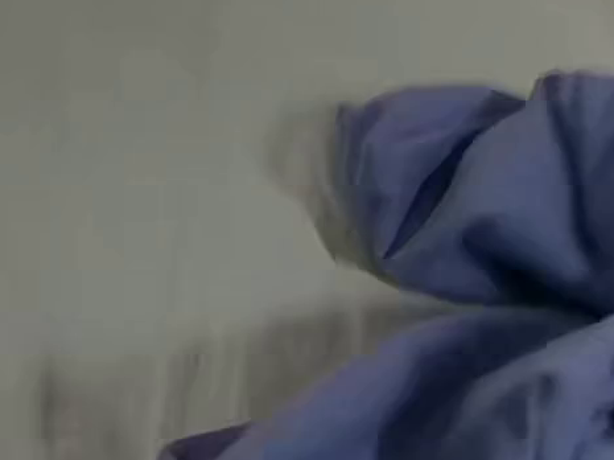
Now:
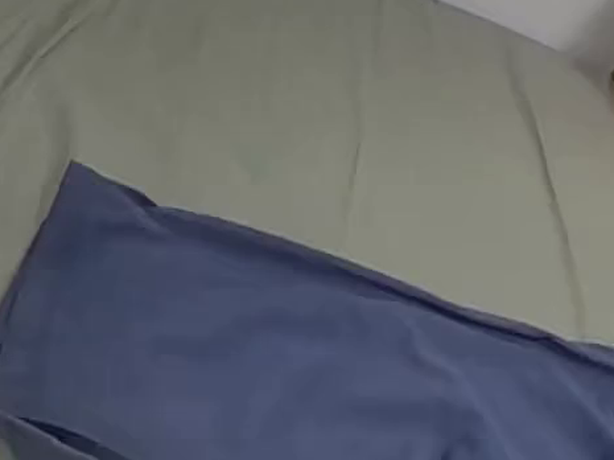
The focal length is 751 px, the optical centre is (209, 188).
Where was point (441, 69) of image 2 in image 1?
out of view
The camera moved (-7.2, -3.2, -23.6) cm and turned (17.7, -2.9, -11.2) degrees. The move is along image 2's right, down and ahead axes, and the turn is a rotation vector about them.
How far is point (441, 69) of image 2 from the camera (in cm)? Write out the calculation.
In image 1: out of view, so can't triangulate
Depth: about 87.5 cm
